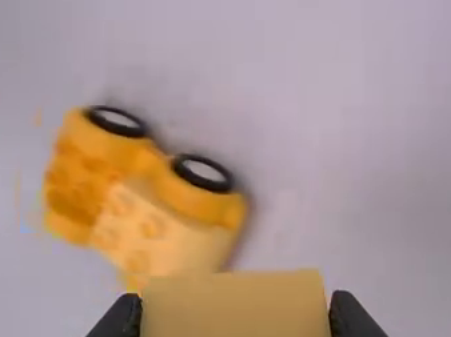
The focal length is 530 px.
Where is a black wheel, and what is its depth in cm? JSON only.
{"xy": [202, 172], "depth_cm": 21.3}
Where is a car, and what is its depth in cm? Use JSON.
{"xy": [163, 213], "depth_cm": 19.7}
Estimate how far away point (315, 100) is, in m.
0.208
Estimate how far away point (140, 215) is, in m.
0.200
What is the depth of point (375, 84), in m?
0.198
